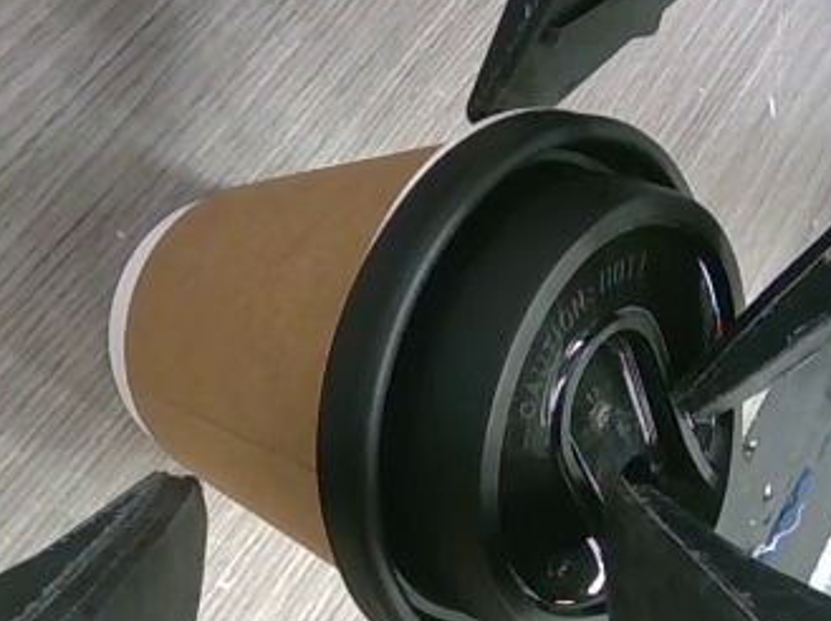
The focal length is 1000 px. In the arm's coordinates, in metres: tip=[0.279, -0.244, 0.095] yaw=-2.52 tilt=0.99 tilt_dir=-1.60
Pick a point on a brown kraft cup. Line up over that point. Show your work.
Brown kraft cup: at (253, 357)
Where the gripper would land: (396, 497)
Error right in the image ≈ -0.010 m
Error up in the image ≈ 0.020 m
Image right, in the arm's axes = (cos(yaw), sin(yaw)) = (cos(-2.52), sin(-2.52)) = (-0.813, -0.582)
Image up, in the arm's axes = (-sin(yaw), cos(yaw)) = (0.582, -0.813)
Move = error right × image right + error up × image up = -0.010 × (-0.813, -0.582) + 0.020 × (0.582, -0.813) = (0.020, -0.010) m
Target = tip + move = (0.279, -0.244) + (0.020, -0.010) = (0.299, -0.254) m
Distance to move = √(0.020² + (-0.010)²) = 0.022 m
Lined up before the move (within 0.02 m)? 0.022 ≥ 0.02, so no
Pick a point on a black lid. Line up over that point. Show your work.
Black lid: at (496, 422)
Where the gripper would land: (396, 497)
Error right in the image ≈ -0.004 m
Error up in the image ≈ 0.015 m
Image right, in the arm's axes = (cos(yaw), sin(yaw)) = (cos(-2.52), sin(-2.52)) = (-0.813, -0.582)
Image up, in the arm's axes = (-sin(yaw), cos(yaw)) = (0.582, -0.813)
Move = error right × image right + error up × image up = -0.004 × (-0.813, -0.582) + 0.015 × (0.582, -0.813) = (0.012, -0.010) m
Target = tip + move = (0.279, -0.244) + (0.012, -0.010) = (0.291, -0.254) m
Distance to move = √(0.012² + (-0.010)²) = 0.016 m
Lined up before the move (within 0.02 m)? 0.016 < 0.02, so yes
